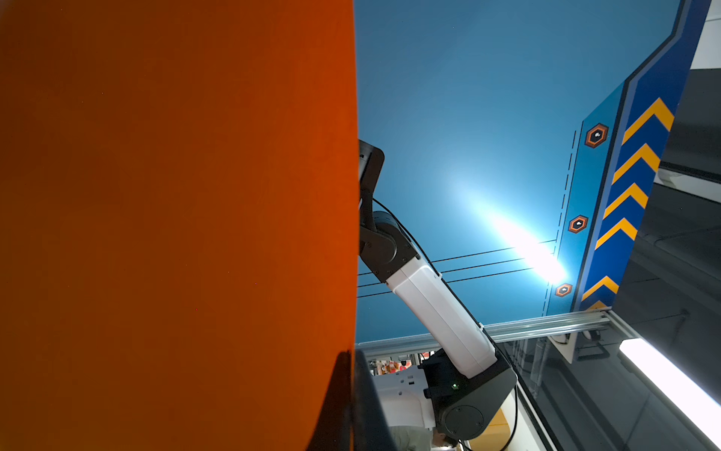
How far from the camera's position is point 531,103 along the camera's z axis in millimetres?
493

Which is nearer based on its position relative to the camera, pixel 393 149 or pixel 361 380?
pixel 361 380

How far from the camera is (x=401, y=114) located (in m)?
0.505

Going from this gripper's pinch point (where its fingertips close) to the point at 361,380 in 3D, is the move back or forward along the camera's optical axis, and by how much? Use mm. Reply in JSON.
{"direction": "back", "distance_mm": 17}

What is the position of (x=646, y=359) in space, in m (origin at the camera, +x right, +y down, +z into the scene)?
(0.682, 0.298, 0.584)

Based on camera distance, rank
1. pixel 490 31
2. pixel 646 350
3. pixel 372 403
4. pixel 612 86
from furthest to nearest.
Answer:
pixel 646 350 → pixel 612 86 → pixel 490 31 → pixel 372 403

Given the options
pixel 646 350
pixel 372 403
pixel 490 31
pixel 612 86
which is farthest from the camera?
pixel 646 350

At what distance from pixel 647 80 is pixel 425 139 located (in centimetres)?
41.9

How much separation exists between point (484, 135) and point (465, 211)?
6.32 inches

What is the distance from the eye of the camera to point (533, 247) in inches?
24.91

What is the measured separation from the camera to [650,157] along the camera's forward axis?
53.7 centimetres

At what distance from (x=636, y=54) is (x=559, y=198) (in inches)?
10.50

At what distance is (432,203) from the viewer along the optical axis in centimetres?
58.5

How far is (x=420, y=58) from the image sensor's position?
1.521 feet

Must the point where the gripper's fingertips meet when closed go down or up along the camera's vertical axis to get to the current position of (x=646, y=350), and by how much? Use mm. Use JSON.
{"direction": "down", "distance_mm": 234}

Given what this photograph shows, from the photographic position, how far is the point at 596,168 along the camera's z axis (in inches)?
21.53

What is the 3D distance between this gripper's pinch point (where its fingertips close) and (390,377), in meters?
0.359

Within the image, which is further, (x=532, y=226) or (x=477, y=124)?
(x=532, y=226)

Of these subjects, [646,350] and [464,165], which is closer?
[464,165]

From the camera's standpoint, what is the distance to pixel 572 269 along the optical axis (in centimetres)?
65.9

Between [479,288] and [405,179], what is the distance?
37.0cm

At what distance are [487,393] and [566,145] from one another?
0.496m

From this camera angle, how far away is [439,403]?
1.104 feet

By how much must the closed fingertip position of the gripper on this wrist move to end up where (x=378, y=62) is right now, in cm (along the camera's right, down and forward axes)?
(4.8, -32.7, 37.3)

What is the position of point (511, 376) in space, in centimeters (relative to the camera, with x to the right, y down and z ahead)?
(19.5, 17.8, 30.9)

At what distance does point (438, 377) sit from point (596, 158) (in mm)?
551

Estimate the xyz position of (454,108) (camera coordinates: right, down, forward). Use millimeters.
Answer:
(201, -209, 499)
